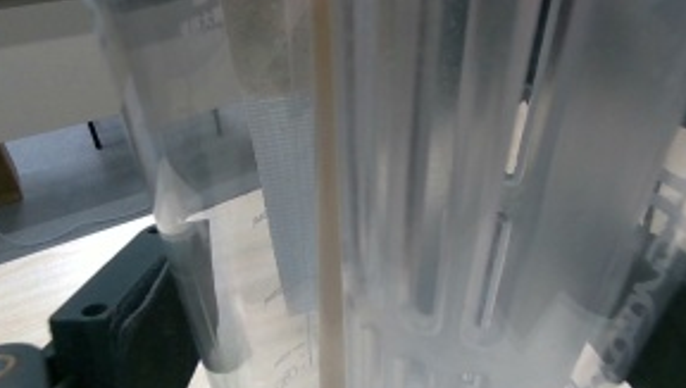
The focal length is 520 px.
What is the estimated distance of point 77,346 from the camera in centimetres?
6.6

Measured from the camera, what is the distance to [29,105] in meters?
1.39

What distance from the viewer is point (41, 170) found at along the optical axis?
1895mm

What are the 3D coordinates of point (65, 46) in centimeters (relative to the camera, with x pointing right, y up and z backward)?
(-71.2, 37.9, -135.0)

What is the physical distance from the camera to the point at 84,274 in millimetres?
369

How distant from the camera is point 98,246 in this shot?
1.303ft

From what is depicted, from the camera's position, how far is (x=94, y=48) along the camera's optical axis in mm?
1384

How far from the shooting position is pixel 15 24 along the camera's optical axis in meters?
1.28

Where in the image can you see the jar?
(448,191)

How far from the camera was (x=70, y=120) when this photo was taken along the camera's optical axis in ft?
4.75
